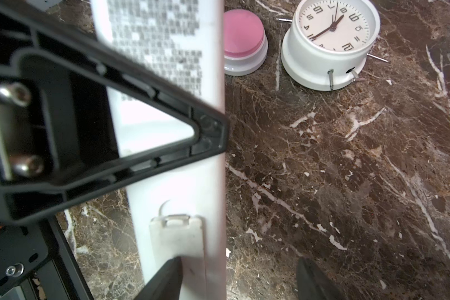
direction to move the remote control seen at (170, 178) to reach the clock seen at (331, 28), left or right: right
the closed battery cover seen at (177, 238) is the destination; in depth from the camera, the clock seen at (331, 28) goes closer
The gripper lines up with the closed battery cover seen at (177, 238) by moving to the left.
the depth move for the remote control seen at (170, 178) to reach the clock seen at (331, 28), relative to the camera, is farther
